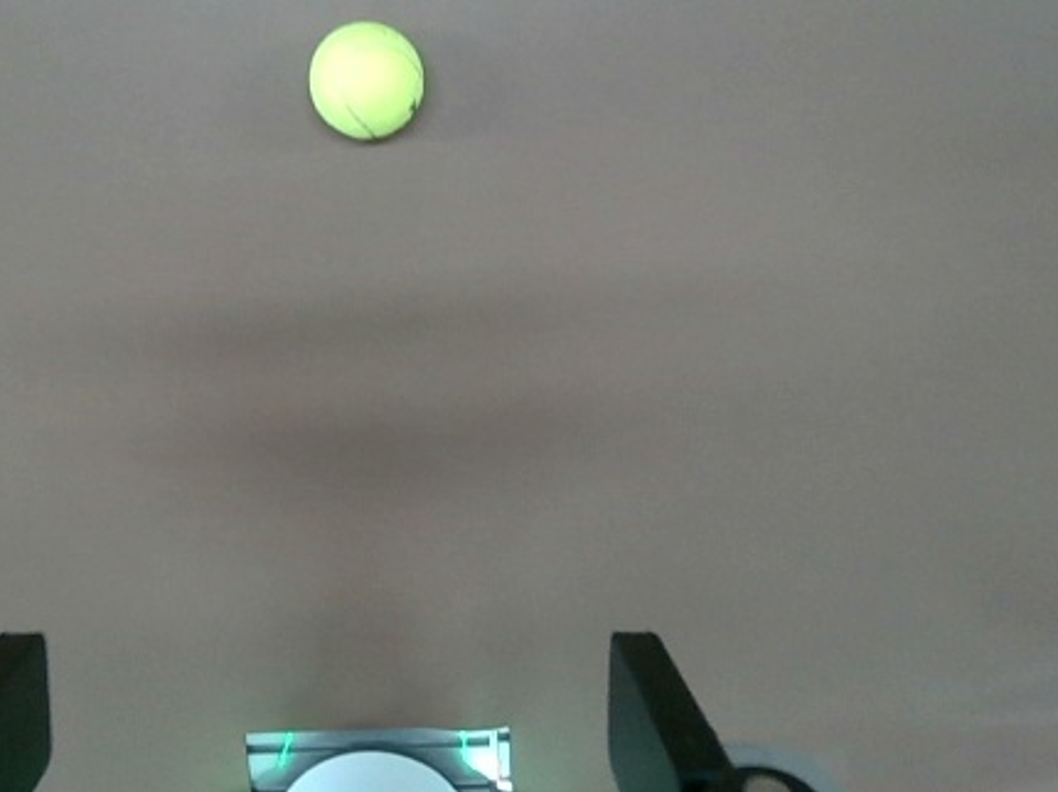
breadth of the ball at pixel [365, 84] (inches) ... 2.6
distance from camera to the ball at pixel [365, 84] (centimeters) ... 53.1
